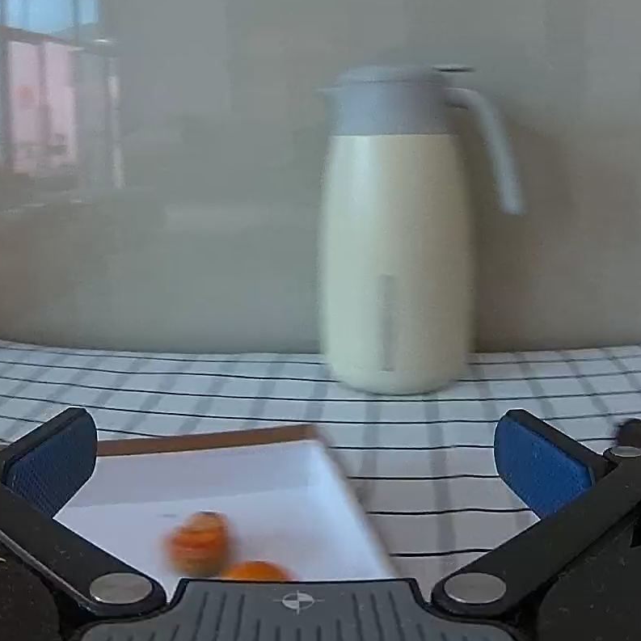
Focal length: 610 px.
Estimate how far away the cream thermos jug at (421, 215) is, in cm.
50.1
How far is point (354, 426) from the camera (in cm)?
45.2
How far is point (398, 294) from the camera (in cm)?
47.6
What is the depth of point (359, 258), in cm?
48.3
